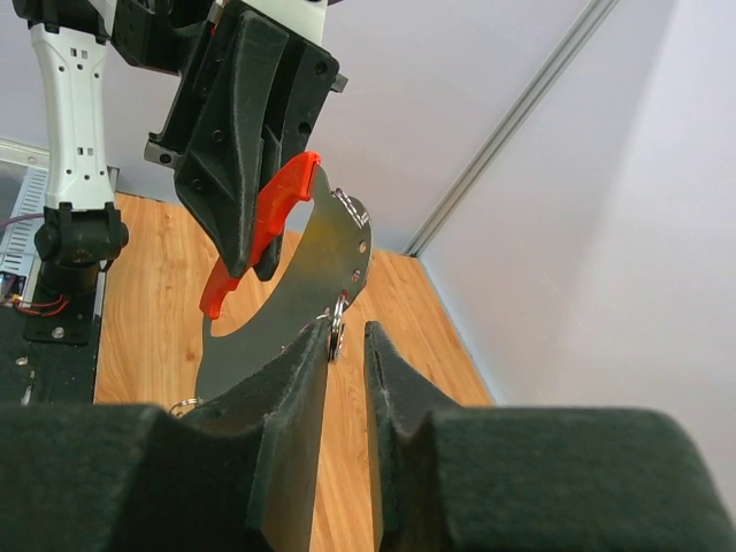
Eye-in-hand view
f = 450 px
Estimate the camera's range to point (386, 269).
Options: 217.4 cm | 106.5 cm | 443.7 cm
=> 106.5 cm
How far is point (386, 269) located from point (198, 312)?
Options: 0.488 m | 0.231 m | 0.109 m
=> 0.488 m
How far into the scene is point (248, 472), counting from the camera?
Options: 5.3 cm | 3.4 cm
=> 5.3 cm
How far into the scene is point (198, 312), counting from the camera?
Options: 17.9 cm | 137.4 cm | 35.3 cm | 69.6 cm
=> 69.6 cm
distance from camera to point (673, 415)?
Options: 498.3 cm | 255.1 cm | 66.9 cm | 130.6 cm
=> 66.9 cm
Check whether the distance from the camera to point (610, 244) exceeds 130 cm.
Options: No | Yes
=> No
